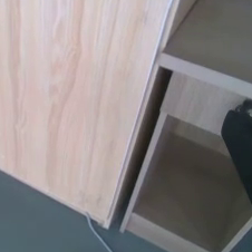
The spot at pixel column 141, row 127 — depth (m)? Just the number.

0.79

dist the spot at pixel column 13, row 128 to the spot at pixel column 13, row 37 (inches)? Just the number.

11

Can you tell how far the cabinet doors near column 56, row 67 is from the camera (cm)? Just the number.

75

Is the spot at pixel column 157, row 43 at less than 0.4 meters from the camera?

No

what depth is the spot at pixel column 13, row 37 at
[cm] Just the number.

74

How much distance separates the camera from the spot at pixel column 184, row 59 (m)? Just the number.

0.66

